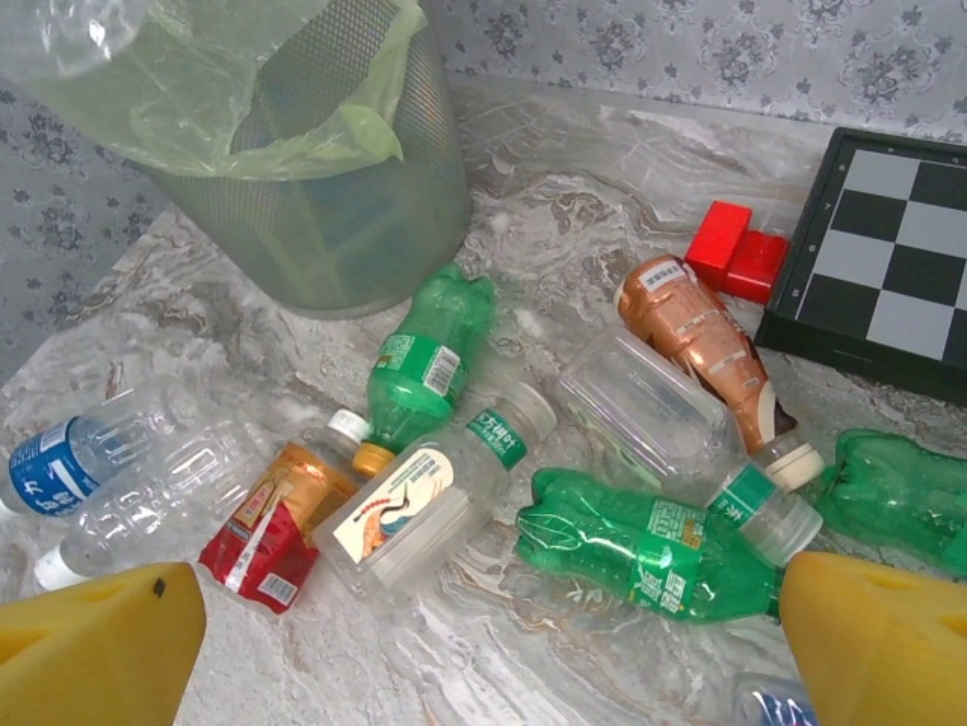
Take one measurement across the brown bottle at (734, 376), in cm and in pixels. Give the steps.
Physical span ≈ 16.1 cm
Endpoints: (633, 271), (821, 468)
Span in pixels = sqrt((821 - 633)^2 + (468 - 271)^2) = 272 px
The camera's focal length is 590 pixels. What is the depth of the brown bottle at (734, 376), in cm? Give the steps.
Depth = focal length * physical span / span in pixels = 590 * 16.1 / 272 = 34.9 cm
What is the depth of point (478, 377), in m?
0.44
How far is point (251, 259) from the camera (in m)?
0.44
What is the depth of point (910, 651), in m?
0.07
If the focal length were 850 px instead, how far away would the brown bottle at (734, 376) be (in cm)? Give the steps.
Depth = focal length * physical span / span in pixels = 850 * 16.1 / 272 = 50.3 cm
